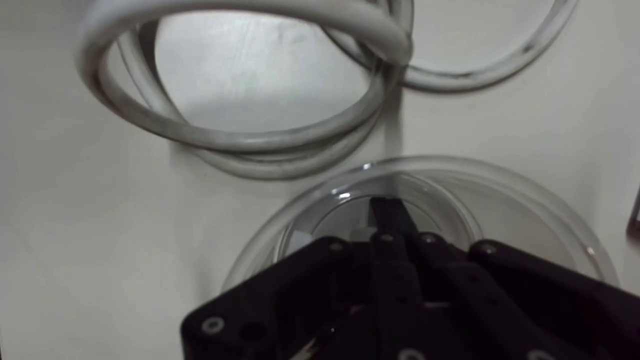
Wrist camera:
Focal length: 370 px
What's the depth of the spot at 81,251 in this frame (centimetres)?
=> The camera is 17.6 cm from the spot at 81,251.
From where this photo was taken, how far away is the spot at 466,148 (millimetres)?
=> 173 mm.
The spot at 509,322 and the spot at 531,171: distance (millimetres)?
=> Looks like 118 mm.
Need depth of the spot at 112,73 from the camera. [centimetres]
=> 16.5 cm, roughly.
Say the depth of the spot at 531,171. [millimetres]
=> That's 175 mm.
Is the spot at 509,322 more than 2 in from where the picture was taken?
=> Yes
